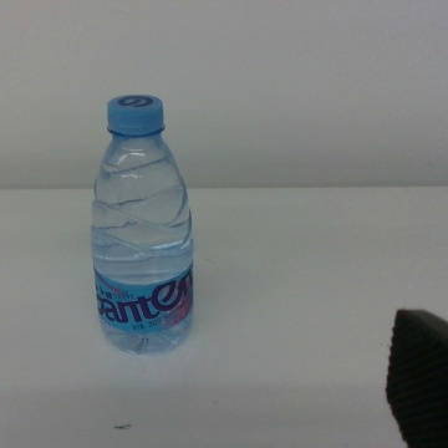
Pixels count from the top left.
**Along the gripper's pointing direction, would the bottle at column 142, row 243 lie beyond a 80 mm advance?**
yes

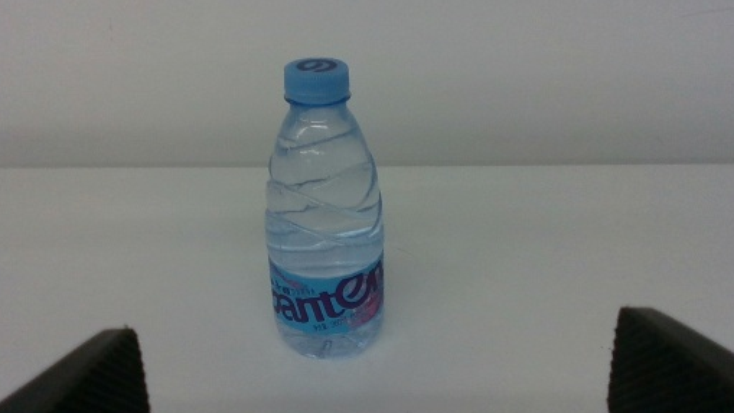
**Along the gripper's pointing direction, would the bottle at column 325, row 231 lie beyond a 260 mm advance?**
no

